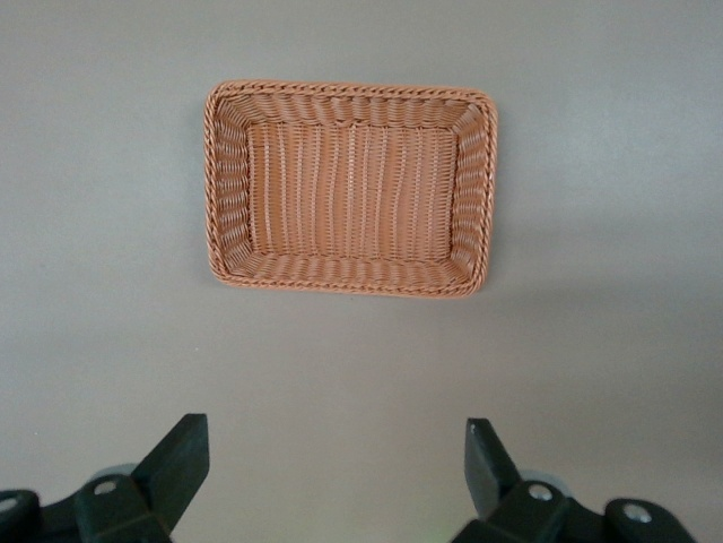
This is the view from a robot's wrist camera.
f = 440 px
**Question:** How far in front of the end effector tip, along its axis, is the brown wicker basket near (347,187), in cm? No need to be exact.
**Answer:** 43 cm.

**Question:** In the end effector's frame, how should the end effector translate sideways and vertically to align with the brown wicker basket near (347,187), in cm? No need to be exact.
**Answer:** Left 1 cm, then up 14 cm.

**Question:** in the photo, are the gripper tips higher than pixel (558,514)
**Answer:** Yes.

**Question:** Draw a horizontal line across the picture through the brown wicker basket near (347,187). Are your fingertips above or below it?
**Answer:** Below.

